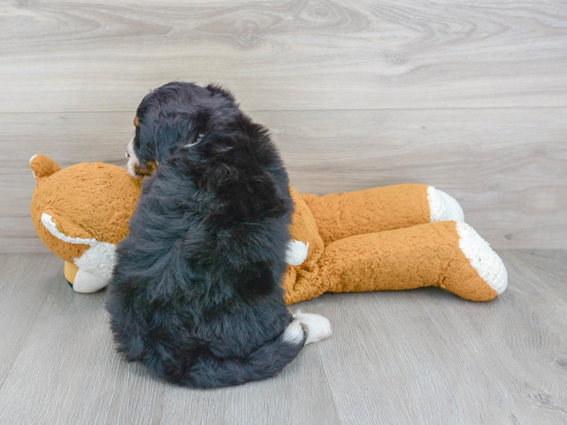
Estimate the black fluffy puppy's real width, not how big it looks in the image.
6.2 inches.

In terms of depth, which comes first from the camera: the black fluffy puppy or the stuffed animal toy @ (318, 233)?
The black fluffy puppy.

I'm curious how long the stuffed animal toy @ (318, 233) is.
21.3 inches.

